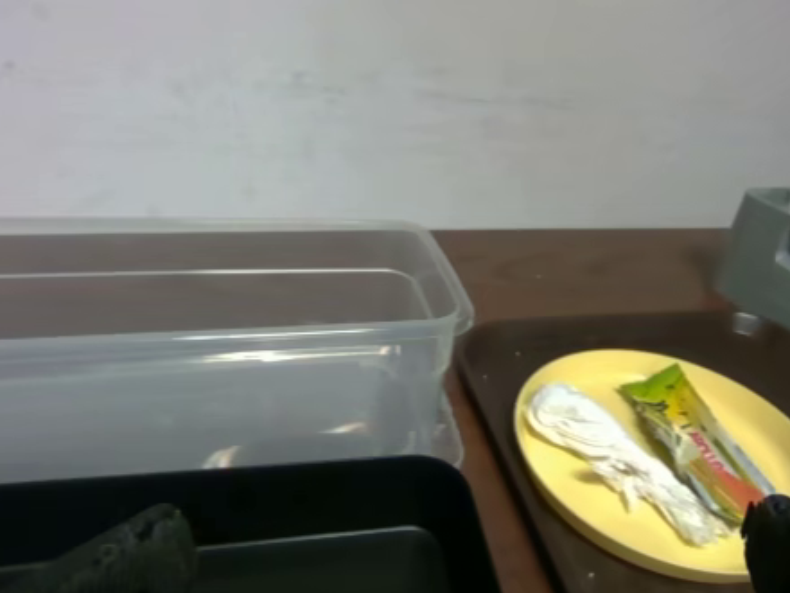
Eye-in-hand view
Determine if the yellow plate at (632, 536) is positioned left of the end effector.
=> No
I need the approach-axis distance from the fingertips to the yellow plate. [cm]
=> 15.3 centimeters
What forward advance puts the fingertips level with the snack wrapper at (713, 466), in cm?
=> 20.2 centimeters
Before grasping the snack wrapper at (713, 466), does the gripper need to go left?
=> No
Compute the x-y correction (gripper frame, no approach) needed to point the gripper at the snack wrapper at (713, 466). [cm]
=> 14.8 centimeters right, 15.5 centimeters down
